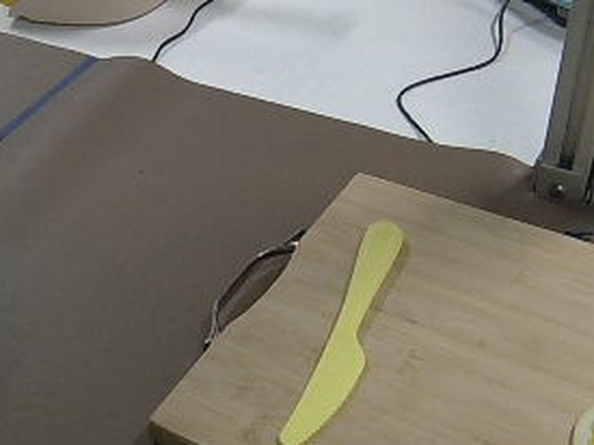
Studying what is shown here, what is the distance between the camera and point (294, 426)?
1.630 ft

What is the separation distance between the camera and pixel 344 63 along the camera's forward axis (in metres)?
0.99

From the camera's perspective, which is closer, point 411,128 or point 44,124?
point 44,124

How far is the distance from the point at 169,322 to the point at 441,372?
0.16 m

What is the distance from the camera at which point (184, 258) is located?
2.033 ft

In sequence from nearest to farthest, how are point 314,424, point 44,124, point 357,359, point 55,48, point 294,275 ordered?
point 314,424
point 357,359
point 294,275
point 44,124
point 55,48

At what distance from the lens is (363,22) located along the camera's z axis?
3.463ft

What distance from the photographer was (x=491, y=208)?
2.135ft

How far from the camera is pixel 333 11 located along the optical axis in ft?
3.52

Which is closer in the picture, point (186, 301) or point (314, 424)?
point (314, 424)

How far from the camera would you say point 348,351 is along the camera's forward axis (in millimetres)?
535

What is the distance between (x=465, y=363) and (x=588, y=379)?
2.37 inches

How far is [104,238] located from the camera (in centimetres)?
63.5

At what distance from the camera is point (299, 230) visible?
0.64 meters

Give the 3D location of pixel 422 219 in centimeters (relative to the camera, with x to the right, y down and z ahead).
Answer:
(7.5, -0.2, 62.0)

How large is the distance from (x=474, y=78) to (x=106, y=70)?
0.36 meters

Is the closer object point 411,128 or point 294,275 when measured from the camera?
point 294,275

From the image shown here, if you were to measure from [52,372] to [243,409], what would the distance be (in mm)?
116

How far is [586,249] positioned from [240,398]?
226 millimetres

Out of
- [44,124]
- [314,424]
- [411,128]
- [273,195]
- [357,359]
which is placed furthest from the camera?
[411,128]

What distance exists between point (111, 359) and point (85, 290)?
6.2cm

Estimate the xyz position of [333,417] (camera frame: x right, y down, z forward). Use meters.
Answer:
(0.018, 0.098, 0.502)

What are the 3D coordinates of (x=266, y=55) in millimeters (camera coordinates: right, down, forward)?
(-31, -168, 1009)
